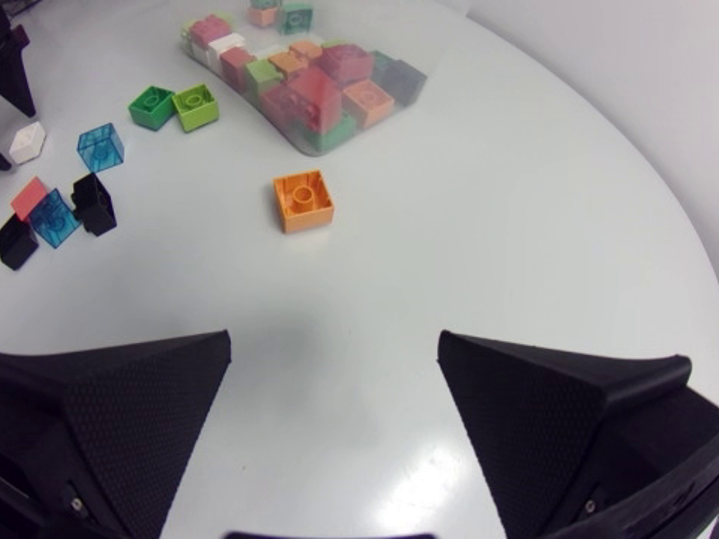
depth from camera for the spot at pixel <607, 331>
237 millimetres

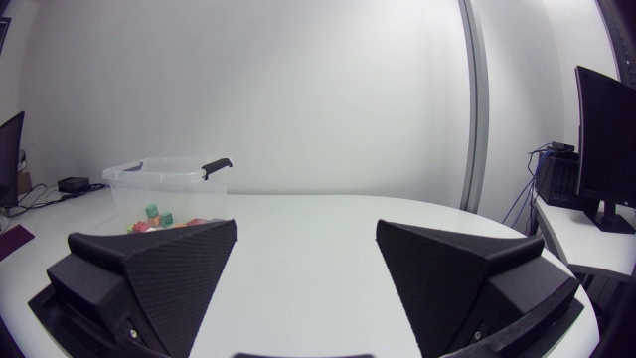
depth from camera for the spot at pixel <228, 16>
680 millimetres

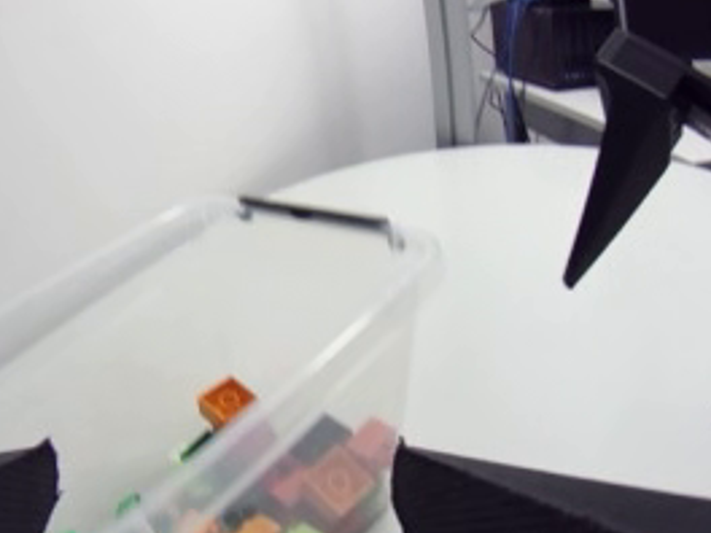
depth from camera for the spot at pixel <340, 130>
1130 millimetres

